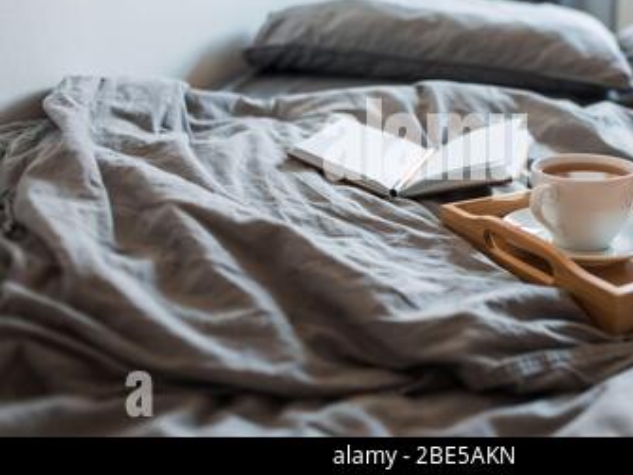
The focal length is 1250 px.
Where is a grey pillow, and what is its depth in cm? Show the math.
Pixel: (446, 42)
Edges: (261, 31), (624, 57)
Apparent span = √((624 − 261)² + (57 − 31)²) = 364 px
Actual span ≈ 56.2 cm
Depth = focal length × actual span ÷ apparent span = 1250 × 56.2 ÷ 364 = 193.0 cm
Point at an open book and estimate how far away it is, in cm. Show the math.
Pixel: (414, 159)
Edges: (290, 154), (526, 158)
Apparent span = √((526 − 290)² + (158 − 154)²) = 236 px
Actual span ≈ 25.6 cm
Depth = focal length × actual span ÷ apparent span = 1250 × 25.6 ÷ 236 = 135.6 cm
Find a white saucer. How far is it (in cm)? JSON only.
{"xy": [618, 250], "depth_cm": 116.7}
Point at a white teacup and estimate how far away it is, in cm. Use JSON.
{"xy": [582, 197], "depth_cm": 113.5}
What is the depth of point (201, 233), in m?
1.089
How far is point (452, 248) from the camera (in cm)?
117.1
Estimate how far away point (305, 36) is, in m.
1.947
